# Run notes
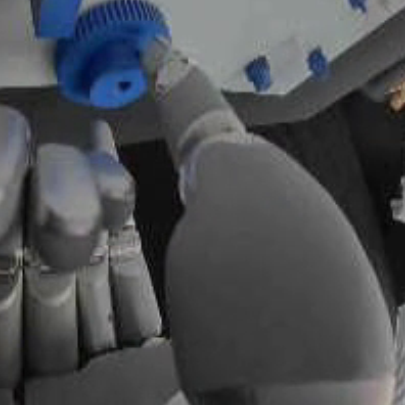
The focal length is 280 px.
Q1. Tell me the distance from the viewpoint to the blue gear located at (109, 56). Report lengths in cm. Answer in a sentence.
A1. From the look of it, the blue gear located at (109, 56) is 11.2 centimetres from the camera.

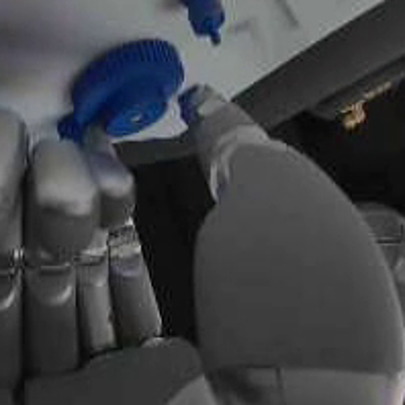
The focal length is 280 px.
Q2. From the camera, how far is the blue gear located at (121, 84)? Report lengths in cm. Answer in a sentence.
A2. The blue gear located at (121, 84) has a depth from the camera of 11.8 centimetres.

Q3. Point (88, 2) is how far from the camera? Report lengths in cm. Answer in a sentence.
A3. The estimated depth of point (88, 2) from the camera is 7.7 centimetres.

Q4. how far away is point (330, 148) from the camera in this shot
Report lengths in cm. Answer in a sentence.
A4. Along the camera's viewing axis, point (330, 148) is 266.9 centimetres out.

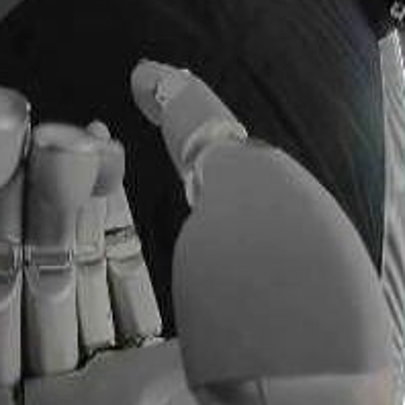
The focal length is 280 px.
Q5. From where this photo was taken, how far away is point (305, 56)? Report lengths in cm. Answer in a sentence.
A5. The depth of point (305, 56) is 124.6 centimetres.

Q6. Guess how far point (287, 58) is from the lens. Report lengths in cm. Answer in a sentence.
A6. The camera's distance to point (287, 58) comes out to 113.9 centimetres.

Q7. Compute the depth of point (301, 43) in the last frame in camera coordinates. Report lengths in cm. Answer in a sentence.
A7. Relative to the camera, point (301, 43) in the last frame sits at a depth of 125.1 centimetres.

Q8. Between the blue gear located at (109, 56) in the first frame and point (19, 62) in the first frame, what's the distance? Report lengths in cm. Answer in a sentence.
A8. As the crow flies, the blue gear located at (109, 56) in the first frame to point (19, 62) in the first frame is 4.7 centimetres.

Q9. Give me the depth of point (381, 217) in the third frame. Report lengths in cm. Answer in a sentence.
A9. The z-distance from the camera to point (381, 217) in the third frame is 144.2 centimetres.

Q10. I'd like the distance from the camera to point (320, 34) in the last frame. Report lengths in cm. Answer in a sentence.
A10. Looking through the camera, point (320, 34) in the last frame is about 141.8 centimetres away.

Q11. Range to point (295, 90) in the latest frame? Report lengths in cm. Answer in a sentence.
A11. Point (295, 90) in the latest frame appears at a camera distance of 112.2 centimetres.

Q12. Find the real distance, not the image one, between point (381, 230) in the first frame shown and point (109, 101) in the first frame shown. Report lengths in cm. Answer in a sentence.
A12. The actual distance between point (381, 230) in the first frame shown and point (109, 101) in the first frame shown is close to 307.4 centimetres.

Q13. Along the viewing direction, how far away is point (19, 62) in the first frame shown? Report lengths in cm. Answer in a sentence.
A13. Looking through the camera, point (19, 62) in the first frame shown is about 10.7 centimetres away.

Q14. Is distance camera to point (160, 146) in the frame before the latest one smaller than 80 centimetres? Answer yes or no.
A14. yes

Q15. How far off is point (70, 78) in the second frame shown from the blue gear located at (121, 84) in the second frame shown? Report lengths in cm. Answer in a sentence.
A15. As the crow flies, the blue gear located at (121, 84) in the second frame shown to point (70, 78) in the second frame shown is 2.5 centimetres.

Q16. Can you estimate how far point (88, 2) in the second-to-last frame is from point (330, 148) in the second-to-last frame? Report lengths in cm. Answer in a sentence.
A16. In the real scene, point (330, 148) in the second-to-last frame and point (88, 2) in the second-to-last frame are separated by 294.9 centimetres, point to point.

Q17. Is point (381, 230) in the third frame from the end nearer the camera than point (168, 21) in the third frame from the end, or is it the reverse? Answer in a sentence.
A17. For point (381, 230) in the third frame from the end versus point (168, 21) in the third frame from the end, closer to the camera is point (168, 21) in the third frame from the end.

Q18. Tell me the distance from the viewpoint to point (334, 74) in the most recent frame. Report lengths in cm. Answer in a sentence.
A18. From where the picture was taken, point (334, 74) in the most recent frame is about 140.1 centimetres away.

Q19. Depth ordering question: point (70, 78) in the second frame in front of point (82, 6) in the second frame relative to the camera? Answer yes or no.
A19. no

